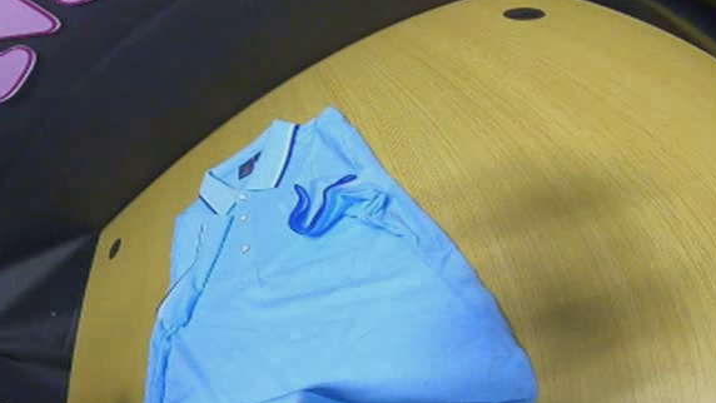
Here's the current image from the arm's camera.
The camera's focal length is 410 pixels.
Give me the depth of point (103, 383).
Roughly 18.5 inches from the viewpoint.
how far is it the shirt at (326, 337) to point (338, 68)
I'd say 16.1 inches.
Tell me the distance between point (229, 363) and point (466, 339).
roughly 8.9 inches
